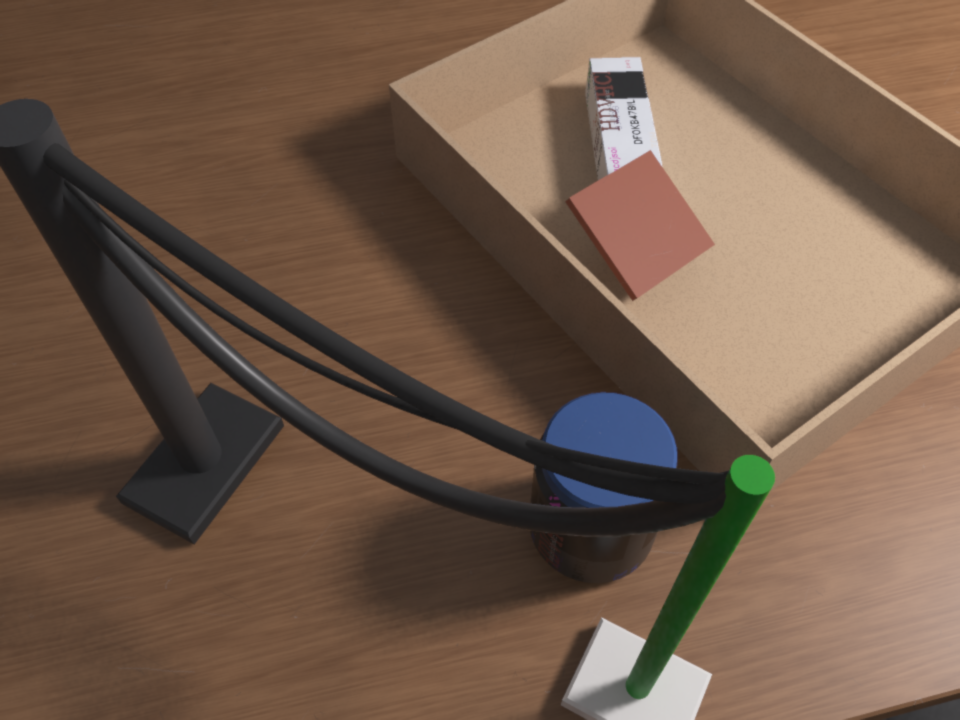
What's the spatial distance between pixel <561, 433> and the tile at <640, 224>, in centimetres? -> ~21.4 centimeters.
Along the viewing direction, how far away is the tile at <640, 224>, in centimetres? -> ~64.7 centimeters.
Tell me by how much pixel <809, 559> is farther from the camera than pixel <688, 503>. I need it in centimetres. -> ~24.9 centimeters.
Range to pixel <91, 273>, in centimetres? -> ~41.7 centimeters.
What's the distance between pixel <314, 239> and pixel <31, 255>, in centimetres? -> ~21.7 centimeters.
camera to pixel <314, 239> distance pls
I need it in centimetres. -> ~71.3 centimeters.
Are the camera and pixel <641, 269> less than 30 centimeters apart? Write 1 for yes and 0 for no. -> 0
Now find how far pixel <688, 503> is from pixel <91, 273>. I need it in centimetres. -> ~28.3 centimeters.
